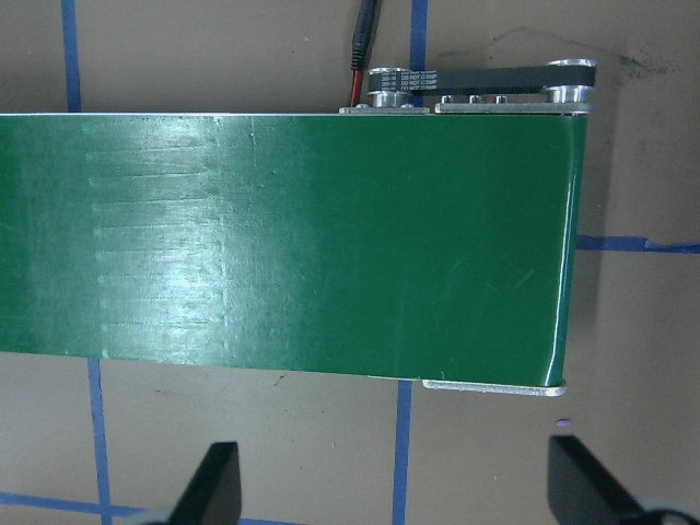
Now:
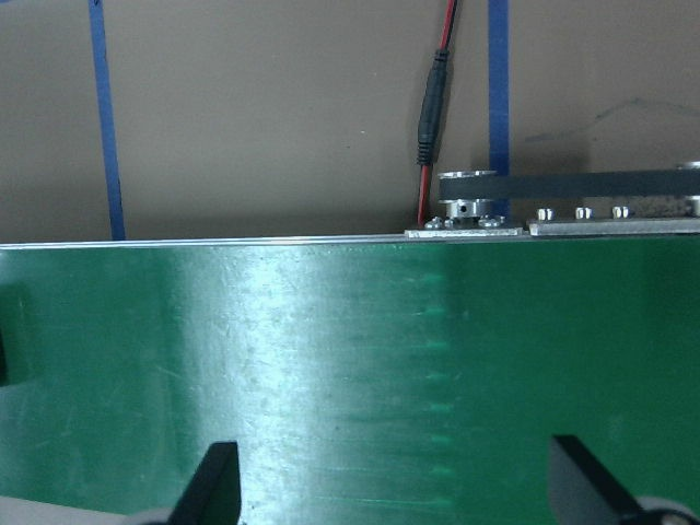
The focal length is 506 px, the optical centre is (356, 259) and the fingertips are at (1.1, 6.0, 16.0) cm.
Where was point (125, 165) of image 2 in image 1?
[85, 58]
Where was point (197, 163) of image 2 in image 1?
[155, 58]
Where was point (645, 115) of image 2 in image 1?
[530, 41]
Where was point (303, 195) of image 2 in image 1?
[251, 90]
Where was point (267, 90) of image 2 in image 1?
out of view
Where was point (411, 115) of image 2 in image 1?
[348, 27]
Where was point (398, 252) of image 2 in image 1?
[330, 123]
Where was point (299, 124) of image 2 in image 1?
[250, 29]
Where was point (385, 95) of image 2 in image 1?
[327, 9]
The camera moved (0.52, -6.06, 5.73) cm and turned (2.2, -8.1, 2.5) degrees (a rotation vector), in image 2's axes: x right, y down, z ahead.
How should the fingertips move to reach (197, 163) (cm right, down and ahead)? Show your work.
In image 1: (155, 58)
Lens distortion: small
Without the rotation = (155, 58) rotated by (-2.2, 8.1, -2.5) degrees = (229, 95)
Parallax in y = 95 - 163 = -68 px
Pixels from centre = 95 - 259 = -164 px
Depth = (focal length * move down - pixels from centre * move ahead) / parallax = (506 * (-6.06) - (-164) * 5.73) / (-68) = (-3066.36 - (-939.72)) / (-68) = -2126.64 / (-68) = 31.3 cm
Right of the camera = (x - centre x) * depth / focal length = (197 - 356) * 31.3 / 506 = -9.8 cm
Down from the camera = (y - centre y) * depth / focal length = (163 - 259) * 31.3 / 506 = -5.9 cm
From the fingertips = (right, down, depth) - fingertips = (-9.8, -5.9, 31.3) - (1.1, 6.0, 16.0) = (-10.9, -11.9, 15.3) cm
Is that point where the fingertips would close? no
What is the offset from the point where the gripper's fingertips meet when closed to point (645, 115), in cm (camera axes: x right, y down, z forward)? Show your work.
In image 1: (530, 41)
Lens distortion: small
Without the rotation = (530, 41) rotated by (-2.2, 8.1, -2.5) degrees = (601, 42)
Parallax in y = 42 - 115 = -73 px
Pixels from centre = 42 - 259 = -217 px
Depth = (focal length * move down - pixels from centre * move ahead) / parallax = (506 * (-6.06) - (-217) * 5.73) / (-73) = (-3066.36 - (-1243.41)) / (-73) = -1822.95 / (-73) = 25.0 cm
Right of the camera = (x - centre x) * depth / focal length = (645 - 356) * 25.0 / 506 = 14.3 cm
Down from the camera = (y - centre y) * depth / focal length = (115 - 259) * 25.0 / 506 = -7.1 cm
From the fingertips = (right, down, depth) - fingertips = (14.3, -7.1, 25.0) - (1.1, 6.0, 16.0) = (13.2, -13.1, 9.0) cm
Is that point where the fingertips would close? no
